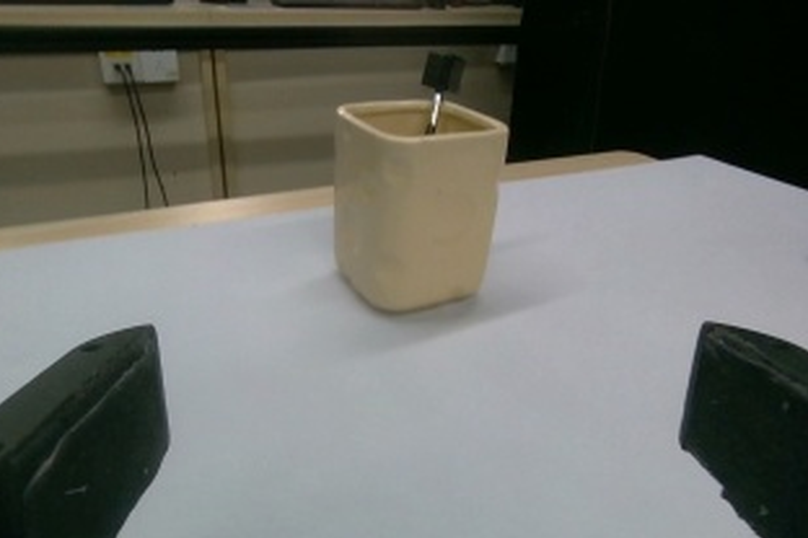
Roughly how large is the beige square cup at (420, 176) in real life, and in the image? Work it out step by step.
Physical size: about 13.2 cm
Edge pixels: (420, 102), (420, 306)
Size in pixels = 306 - 102 = 204 px
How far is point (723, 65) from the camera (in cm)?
114.0
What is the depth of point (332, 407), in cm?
27.3
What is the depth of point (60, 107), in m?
1.269
